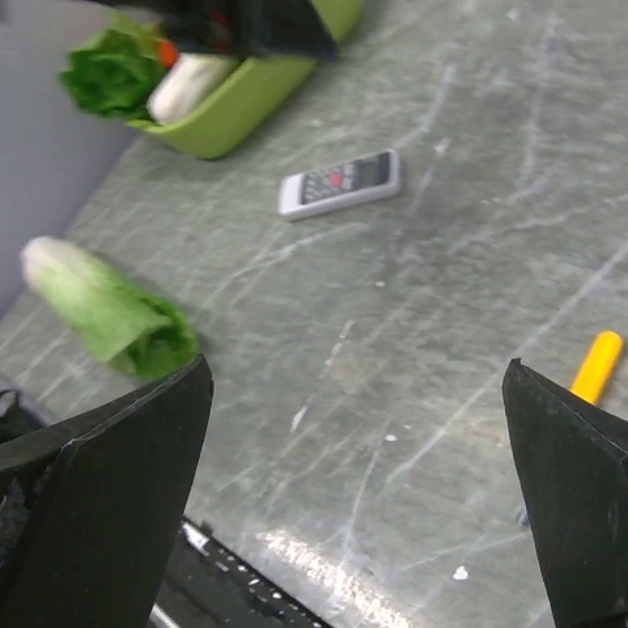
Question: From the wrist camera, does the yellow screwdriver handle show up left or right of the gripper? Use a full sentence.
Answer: To bring the tool in line with the yellow screwdriver handle, nudge it right.

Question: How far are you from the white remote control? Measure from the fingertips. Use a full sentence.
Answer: From the fingertips, the distance to the white remote control comes to 0.395 m.

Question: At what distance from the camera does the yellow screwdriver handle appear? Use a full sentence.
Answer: The distance from the camera to the yellow screwdriver handle is 0.346 m.

